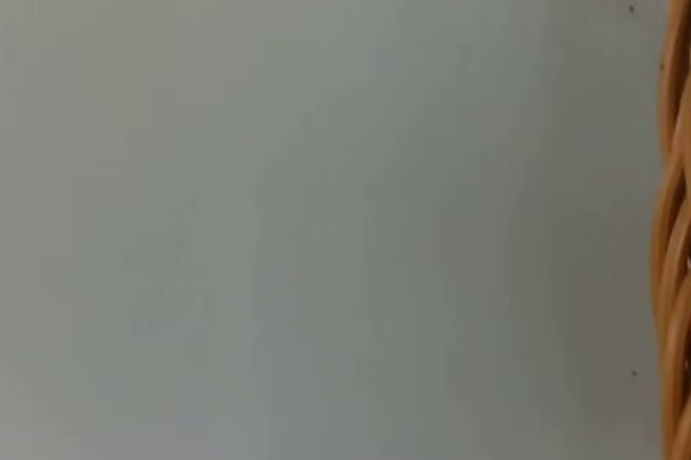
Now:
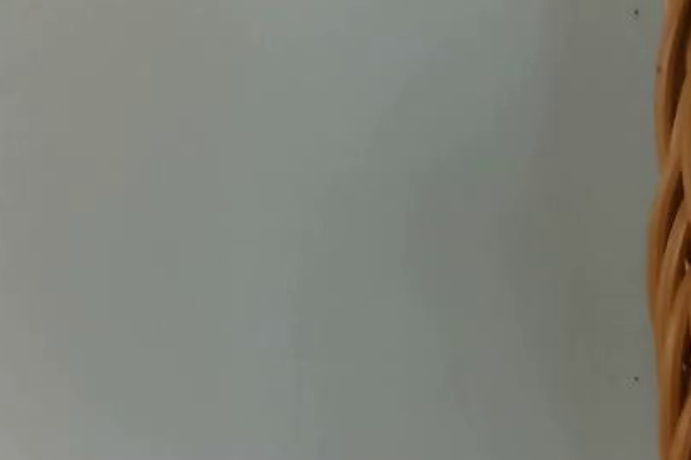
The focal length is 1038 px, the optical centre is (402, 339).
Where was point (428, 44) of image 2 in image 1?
[425, 41]
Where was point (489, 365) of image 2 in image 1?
[488, 361]
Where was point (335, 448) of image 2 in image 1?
[334, 445]
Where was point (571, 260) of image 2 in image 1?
[569, 256]
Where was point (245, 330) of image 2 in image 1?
[244, 327]
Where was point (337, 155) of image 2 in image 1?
[334, 152]
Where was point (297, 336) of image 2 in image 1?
[296, 333]
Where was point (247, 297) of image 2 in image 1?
[245, 295]
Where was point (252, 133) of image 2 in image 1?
[249, 131]
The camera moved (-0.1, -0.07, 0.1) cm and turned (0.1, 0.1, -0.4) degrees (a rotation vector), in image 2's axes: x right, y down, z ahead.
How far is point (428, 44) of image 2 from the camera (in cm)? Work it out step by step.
In image 1: (425, 41)
Lens distortion: small
With the camera's turn undone = (425, 41) rotated by (-0.1, -0.1, 0.4) degrees = (425, 43)
Parallax in x = 425 - 428 = -3 px, too small to triangulate
Depth by eye ≈ 31.1 cm
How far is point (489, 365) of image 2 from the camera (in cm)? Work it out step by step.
In image 1: (488, 361)
Lens distortion: small
With the camera's turn undone = (488, 361) rotated by (-0.1, -0.1, 0.4) degrees = (486, 363)
Parallax in x = 486 - 489 = -3 px, too small to triangulate
Depth by eye ≈ 30.5 cm
